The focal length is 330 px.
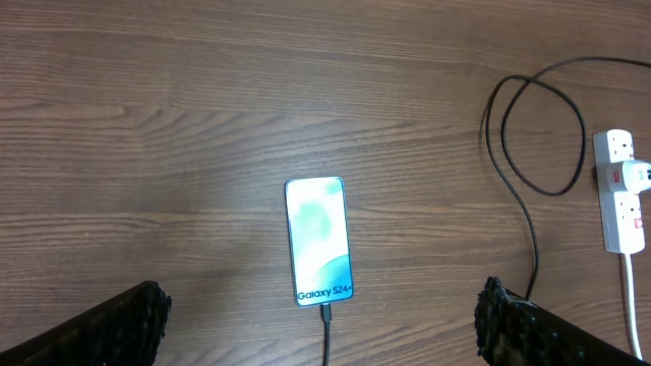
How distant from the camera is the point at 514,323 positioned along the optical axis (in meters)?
0.081

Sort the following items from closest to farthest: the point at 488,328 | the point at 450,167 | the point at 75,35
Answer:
the point at 488,328, the point at 75,35, the point at 450,167

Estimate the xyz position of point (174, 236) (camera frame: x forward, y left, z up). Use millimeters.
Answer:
(384, 177, -61)

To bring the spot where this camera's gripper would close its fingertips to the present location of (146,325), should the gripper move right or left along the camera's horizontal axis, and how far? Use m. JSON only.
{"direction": "left", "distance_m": 0.046}

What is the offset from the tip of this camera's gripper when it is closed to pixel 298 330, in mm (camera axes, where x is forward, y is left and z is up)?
(318, 34, -151)

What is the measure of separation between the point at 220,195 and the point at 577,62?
2.098 feet

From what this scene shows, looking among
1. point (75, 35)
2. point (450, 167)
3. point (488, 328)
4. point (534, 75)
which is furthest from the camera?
point (534, 75)

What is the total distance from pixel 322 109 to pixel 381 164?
111 millimetres

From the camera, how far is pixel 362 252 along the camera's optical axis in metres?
0.444

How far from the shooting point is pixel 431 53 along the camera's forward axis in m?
0.499

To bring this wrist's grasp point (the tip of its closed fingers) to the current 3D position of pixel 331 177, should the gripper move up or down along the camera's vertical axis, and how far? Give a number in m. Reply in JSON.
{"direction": "up", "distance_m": 0.042}

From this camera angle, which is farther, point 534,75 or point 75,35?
point 534,75

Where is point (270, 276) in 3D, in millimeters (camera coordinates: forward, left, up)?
(410, 70, -114)

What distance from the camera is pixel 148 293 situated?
87 mm

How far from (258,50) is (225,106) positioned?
88 mm

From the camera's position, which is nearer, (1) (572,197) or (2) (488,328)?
(2) (488,328)

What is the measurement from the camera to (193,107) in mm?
402

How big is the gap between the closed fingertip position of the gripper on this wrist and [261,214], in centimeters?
32.7

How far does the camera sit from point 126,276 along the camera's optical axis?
1.209ft

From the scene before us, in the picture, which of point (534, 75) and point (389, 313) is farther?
point (534, 75)

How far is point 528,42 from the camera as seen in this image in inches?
21.69

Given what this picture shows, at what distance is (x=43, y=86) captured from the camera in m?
0.362

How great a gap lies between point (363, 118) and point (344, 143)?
0.154 feet

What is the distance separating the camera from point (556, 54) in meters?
0.566

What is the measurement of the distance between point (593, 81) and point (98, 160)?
780 millimetres

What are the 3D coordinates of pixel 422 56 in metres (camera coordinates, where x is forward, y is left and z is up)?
(0.494, -0.144, 0.191)

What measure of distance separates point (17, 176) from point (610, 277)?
857 mm
